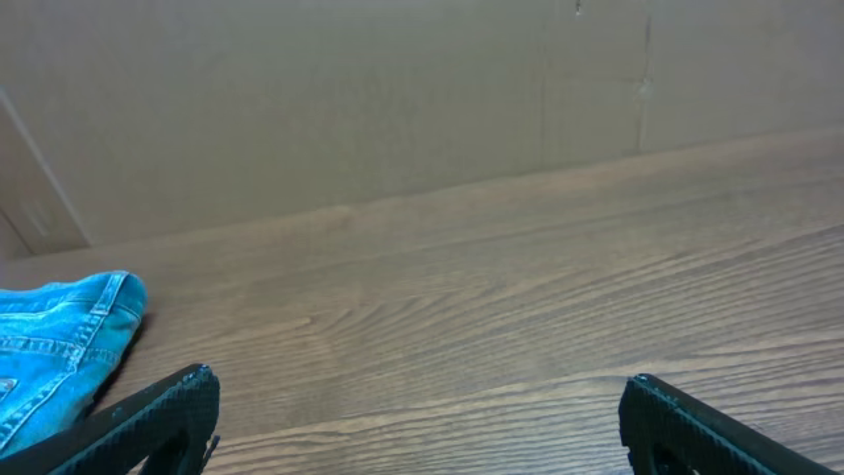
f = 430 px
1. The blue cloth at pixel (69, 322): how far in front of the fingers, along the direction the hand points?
Ignoring sideways offset, the blue cloth at pixel (69, 322) is ahead of the fingertips along the tool axis by 21.6 centimetres.
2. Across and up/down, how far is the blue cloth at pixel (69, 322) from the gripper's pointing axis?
The alignment correction needed for the blue cloth at pixel (69, 322) in gripper coordinates is 29.6 centimetres to the left and 14.7 centimetres down.
